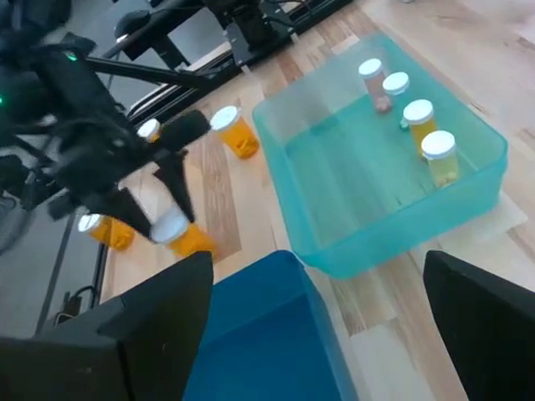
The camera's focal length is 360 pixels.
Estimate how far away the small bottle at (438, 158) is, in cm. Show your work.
Real size ≈ 2.2 cm
Edge pixels: (428, 162), (455, 153)
Size in the image = √((455 - 428)² + (162 - 153)²) = 28 px
Depth = focal length · real size / size in the image = 360 · 2.2 / 28 = 28.3 cm
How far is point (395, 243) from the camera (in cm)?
31.6
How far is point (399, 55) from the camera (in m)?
0.404
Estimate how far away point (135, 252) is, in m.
0.533
